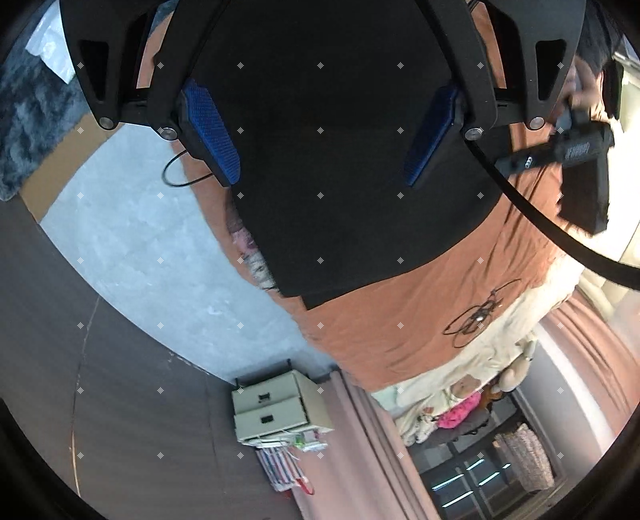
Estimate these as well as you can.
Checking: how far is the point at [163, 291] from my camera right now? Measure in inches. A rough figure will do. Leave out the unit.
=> 32
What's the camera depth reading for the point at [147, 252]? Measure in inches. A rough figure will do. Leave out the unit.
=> 27
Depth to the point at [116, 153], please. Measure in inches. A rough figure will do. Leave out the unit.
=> 19
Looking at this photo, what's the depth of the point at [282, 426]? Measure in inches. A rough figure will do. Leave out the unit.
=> 39
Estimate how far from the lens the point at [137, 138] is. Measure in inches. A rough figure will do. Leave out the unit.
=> 19
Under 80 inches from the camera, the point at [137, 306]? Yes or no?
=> yes
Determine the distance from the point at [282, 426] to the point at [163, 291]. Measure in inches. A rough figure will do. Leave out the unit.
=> 33
